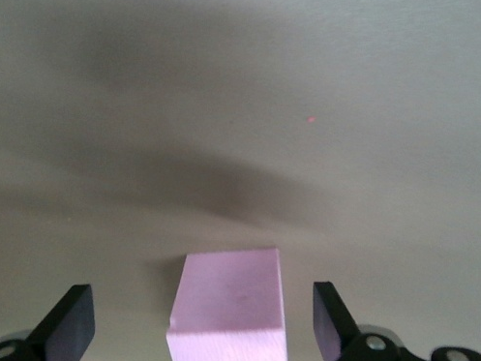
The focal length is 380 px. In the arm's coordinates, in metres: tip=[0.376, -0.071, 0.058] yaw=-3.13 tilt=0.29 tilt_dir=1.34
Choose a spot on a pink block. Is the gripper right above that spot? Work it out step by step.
Pink block: at (225, 336)
Where the gripper would land: (217, 208)
Gap right in the image ≈ 0.009 m
Gap up in the image ≈ -0.029 m
Image right, in the arm's axes = (cos(yaw), sin(yaw)) = (cos(-3.13), sin(-3.13)) = (-1.000, -0.012)
Image up, in the arm's axes = (-sin(yaw), cos(yaw)) = (0.012, -1.000)
Move = gap right × image right + gap up × image up = 0.009 × (-1.000, -0.012) + (-0.029) × (0.012, -1.000) = (-0.009, 0.029) m
Target = tip + move = (0.376, -0.071) + (-0.009, 0.029) = (0.367, -0.042) m
Length of the move = √((-0.009)² + 0.029²) = 0.030 m
Lined up (within 0.02 m)? 0.030 ≥ 0.02, so no
